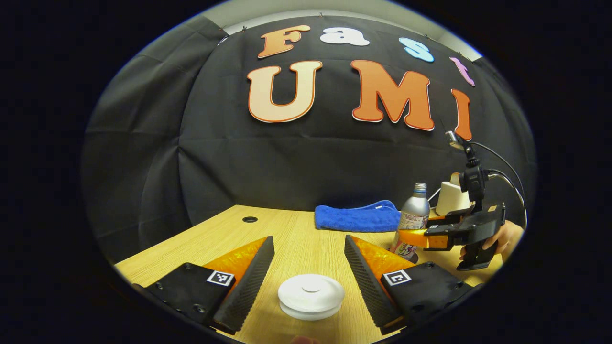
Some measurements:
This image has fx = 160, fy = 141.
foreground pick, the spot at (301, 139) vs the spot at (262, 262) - the spot at (262, 262)
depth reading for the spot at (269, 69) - 0.49m
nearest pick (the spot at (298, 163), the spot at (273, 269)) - the spot at (273, 269)
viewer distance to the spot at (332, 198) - 0.59m
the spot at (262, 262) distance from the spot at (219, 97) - 0.73m
